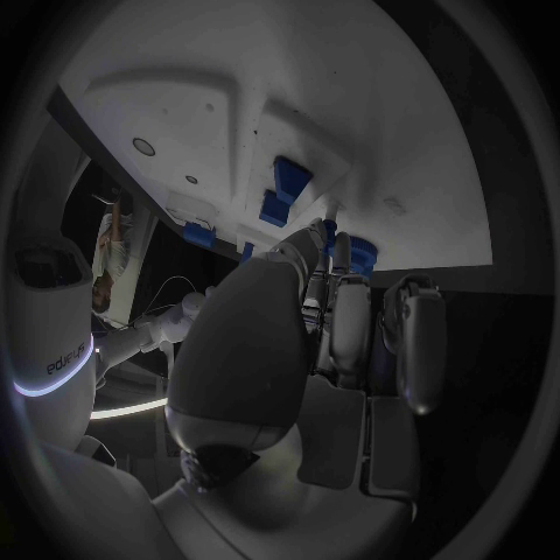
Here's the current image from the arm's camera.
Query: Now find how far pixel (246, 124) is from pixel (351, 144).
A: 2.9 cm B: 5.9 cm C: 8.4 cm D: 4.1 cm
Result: B
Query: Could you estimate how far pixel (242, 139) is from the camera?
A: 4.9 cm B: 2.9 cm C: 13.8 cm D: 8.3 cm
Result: D
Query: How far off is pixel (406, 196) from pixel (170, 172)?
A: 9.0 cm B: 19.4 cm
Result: B
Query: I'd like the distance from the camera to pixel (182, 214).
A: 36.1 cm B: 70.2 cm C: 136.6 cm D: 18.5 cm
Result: D
